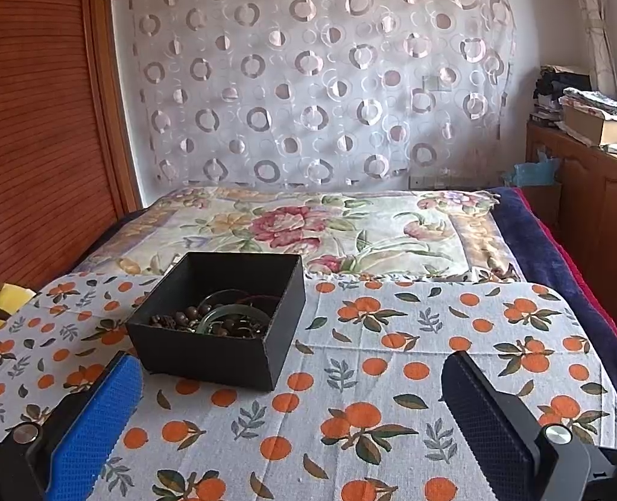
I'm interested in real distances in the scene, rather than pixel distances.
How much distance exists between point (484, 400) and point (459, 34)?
2171 millimetres

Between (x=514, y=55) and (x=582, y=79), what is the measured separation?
43.0cm

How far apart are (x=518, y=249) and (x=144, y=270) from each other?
1.082m

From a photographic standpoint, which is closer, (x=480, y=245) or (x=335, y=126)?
(x=480, y=245)

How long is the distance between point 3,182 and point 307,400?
103.1 centimetres

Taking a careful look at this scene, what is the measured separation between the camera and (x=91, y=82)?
3.636 feet

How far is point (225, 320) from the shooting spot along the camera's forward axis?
0.321 metres

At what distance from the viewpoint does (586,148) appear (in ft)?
4.218

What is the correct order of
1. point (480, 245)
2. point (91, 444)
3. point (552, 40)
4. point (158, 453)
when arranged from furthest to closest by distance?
1. point (552, 40)
2. point (480, 245)
3. point (158, 453)
4. point (91, 444)

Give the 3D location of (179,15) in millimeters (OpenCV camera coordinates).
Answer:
(-755, -1409, 1806)

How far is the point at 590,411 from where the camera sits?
210 millimetres

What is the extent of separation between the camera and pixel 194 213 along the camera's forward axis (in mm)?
1346

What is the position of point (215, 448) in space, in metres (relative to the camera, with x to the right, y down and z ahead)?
(-0.065, 0.141, 0.232)

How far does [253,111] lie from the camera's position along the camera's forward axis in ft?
6.717

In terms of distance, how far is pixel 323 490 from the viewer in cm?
19.9

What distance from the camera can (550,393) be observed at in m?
0.238

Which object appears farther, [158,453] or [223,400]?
[223,400]

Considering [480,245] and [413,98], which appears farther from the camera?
[413,98]

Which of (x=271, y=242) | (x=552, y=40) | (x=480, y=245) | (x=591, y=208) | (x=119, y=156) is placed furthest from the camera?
(x=119, y=156)

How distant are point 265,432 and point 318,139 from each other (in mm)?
2005

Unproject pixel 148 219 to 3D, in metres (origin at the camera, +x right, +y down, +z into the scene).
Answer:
(-0.590, -0.117, 1.286)

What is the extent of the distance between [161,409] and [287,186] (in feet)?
6.698

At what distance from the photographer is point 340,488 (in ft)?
0.655
